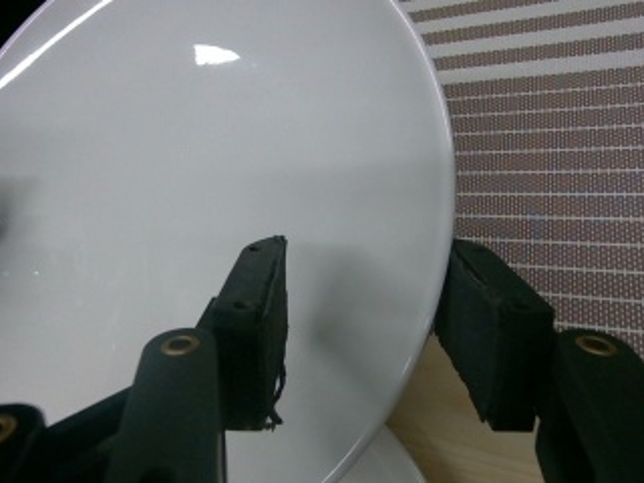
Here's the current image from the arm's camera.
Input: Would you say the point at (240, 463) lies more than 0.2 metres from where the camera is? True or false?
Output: false
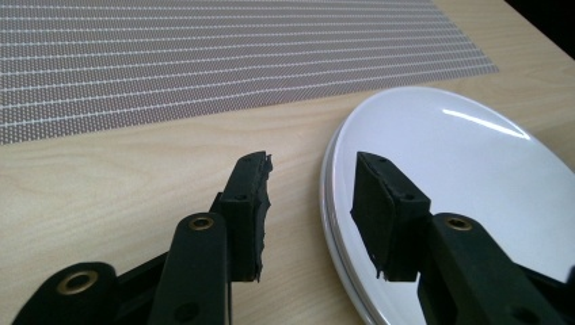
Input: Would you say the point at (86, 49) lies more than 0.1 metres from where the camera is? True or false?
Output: true
